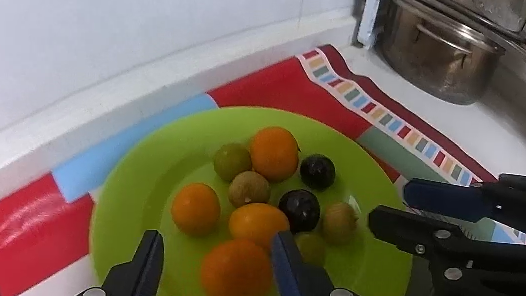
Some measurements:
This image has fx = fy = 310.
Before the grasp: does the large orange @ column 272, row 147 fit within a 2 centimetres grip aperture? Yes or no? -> no
